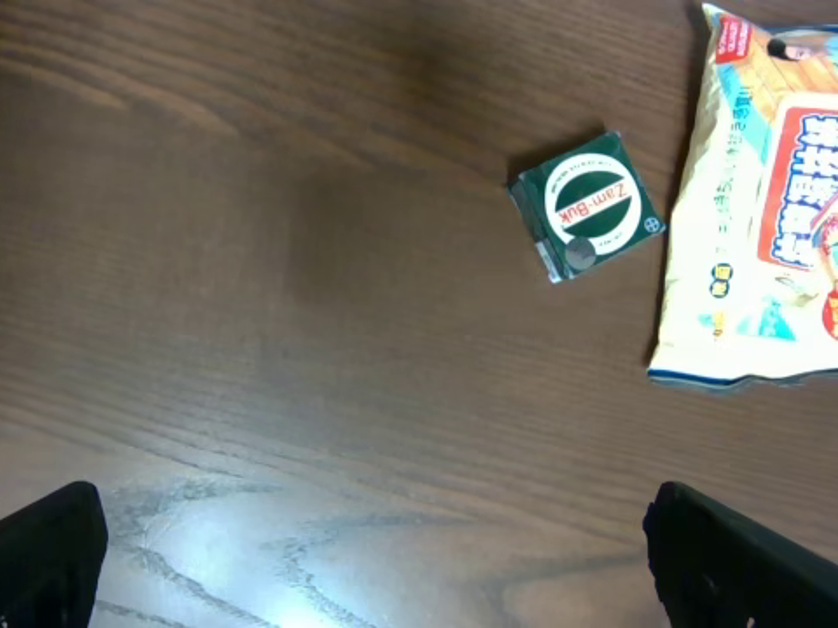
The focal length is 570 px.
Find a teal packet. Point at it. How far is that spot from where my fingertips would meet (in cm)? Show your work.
Where the fingertips would meet: at (365, 516), depth ≈ 9.5 cm
Teal packet: at (582, 199), depth ≈ 30.4 cm
Ahead = object depth − fingertip depth = 30.4 − 9.5 = 20.9 cm
Right of the fingertips ≈ 11.5 cm
Down from the fingertips ≈ -9.6 cm
Total distance = √(ahead² + right² + down²) = √(20.9² + 11.5² + (-9.6)²) = 25.7 cm
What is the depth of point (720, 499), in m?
0.33
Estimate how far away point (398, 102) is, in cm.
32.1
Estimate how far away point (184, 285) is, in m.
0.30
